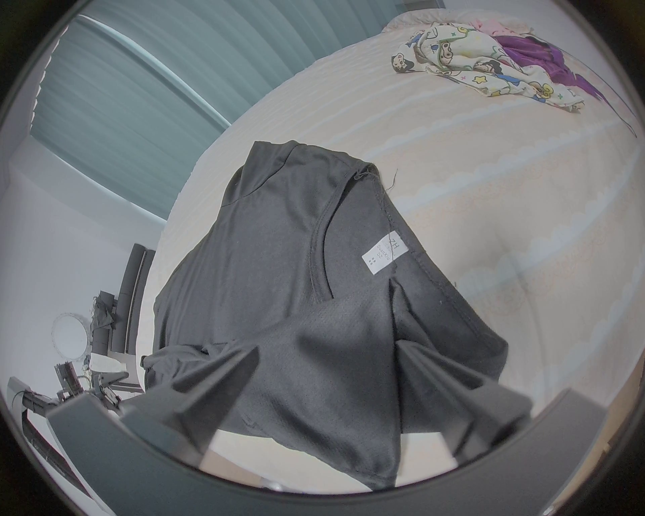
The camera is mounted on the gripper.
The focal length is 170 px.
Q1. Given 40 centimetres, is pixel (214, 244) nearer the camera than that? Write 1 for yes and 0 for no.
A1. 1

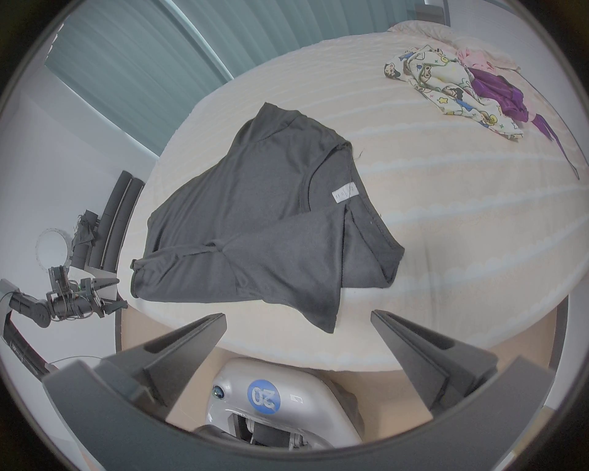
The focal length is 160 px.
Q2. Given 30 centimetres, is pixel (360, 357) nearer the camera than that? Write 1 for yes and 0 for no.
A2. 1

